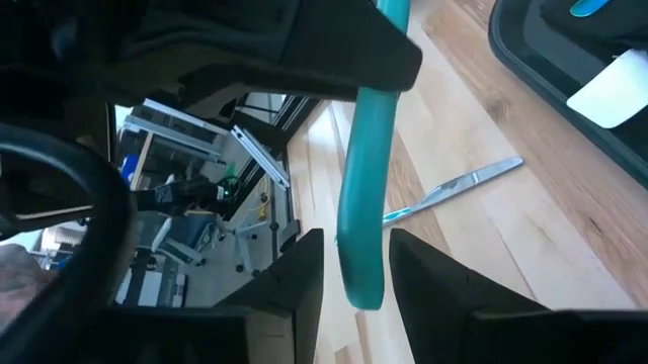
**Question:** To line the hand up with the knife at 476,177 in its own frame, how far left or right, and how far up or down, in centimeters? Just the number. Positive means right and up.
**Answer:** [11.6, -3.6]

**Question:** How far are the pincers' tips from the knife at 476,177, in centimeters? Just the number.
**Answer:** 20.5

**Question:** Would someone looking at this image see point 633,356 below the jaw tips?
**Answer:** yes

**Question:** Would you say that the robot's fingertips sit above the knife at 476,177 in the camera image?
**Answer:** no

